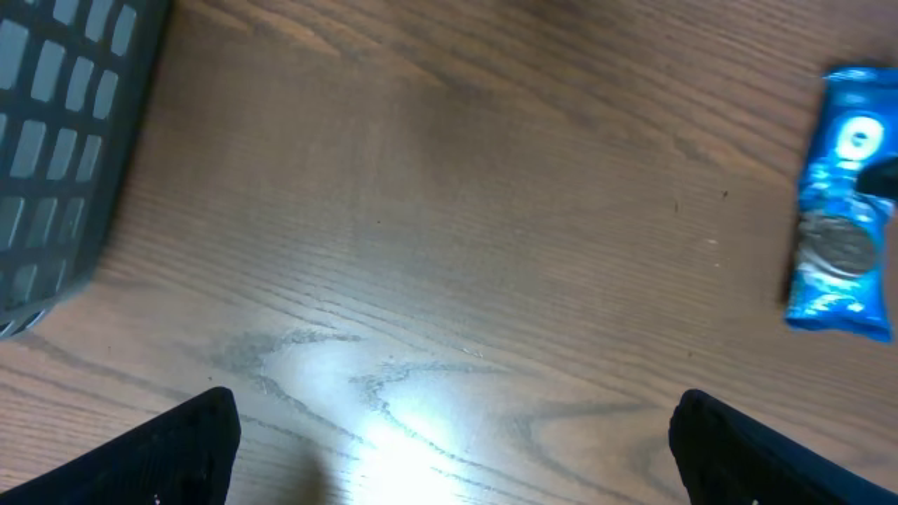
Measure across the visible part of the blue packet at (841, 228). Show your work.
True span ≈ 19.1 cm
Edge pixels: (838, 328), (848, 67)
Apparent span = √((848 - 838)² + (328 - 67)²) = 261 px
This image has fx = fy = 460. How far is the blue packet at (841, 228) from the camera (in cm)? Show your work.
Distance from the camera = focal length · true span / apparent span = 460 · 19.1 / 261 = 33.7 cm
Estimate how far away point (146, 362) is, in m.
0.311
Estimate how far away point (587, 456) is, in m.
0.342
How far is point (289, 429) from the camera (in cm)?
32.2
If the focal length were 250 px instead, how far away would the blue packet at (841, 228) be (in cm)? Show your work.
Distance from the camera = focal length · true span / apparent span = 250 · 19.1 / 261 = 18.3 cm
